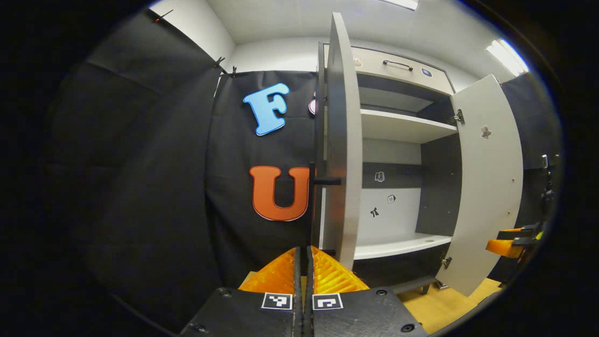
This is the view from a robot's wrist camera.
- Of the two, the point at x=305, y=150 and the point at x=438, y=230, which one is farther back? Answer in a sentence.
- The more distant is the point at x=305, y=150.
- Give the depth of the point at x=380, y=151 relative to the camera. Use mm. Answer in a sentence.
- It's about 632 mm away.
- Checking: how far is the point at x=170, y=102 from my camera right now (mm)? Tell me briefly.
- Roughly 455 mm.
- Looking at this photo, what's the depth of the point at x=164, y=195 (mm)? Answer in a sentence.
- That's 446 mm.
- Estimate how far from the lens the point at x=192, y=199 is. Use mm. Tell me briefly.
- Close to 593 mm.
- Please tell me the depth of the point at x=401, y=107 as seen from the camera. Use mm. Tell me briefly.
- 578 mm, roughly.
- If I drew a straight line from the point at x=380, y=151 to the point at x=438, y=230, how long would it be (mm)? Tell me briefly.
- roughly 441 mm
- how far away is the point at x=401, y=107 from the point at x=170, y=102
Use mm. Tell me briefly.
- About 896 mm.
